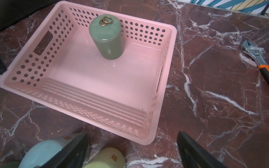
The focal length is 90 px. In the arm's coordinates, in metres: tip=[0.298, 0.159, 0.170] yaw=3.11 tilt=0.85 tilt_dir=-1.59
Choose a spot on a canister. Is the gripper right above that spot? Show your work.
Canister: pixel (107, 39)
Where the gripper would land: (133, 130)
Error right in the picture ≈ -0.062 m
Error up in the picture ≈ 0.184 m
Picture right, in the arm's axes = (cos(yaw), sin(yaw)) = (cos(3.11), sin(3.11)) = (-1.000, 0.032)
Picture up, in the arm's axes = (-sin(yaw), cos(yaw)) = (-0.032, -1.000)
Move = error right * picture right + error up * picture up = -0.062 * (-1.000, 0.032) + 0.184 * (-0.032, -1.000) = (0.056, -0.186) m
Goal = tip + move = (0.298, 0.159) + (0.056, -0.186) = (0.354, -0.027) m
Length of the move = sqrt(0.056^2 + (-0.186)^2) = 0.194 m
Lined up (within 0.02 m)? 0.194 >= 0.02, so no
